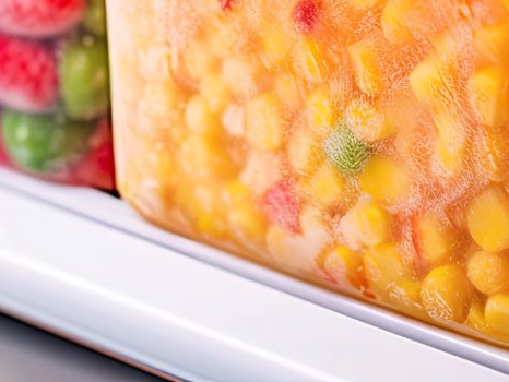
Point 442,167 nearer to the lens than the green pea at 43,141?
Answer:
Yes
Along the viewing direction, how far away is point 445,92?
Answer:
44.4 centimeters
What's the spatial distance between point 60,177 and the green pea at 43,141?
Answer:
0.8 centimeters
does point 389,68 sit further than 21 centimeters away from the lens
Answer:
Yes
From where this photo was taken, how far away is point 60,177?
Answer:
52.2 centimeters
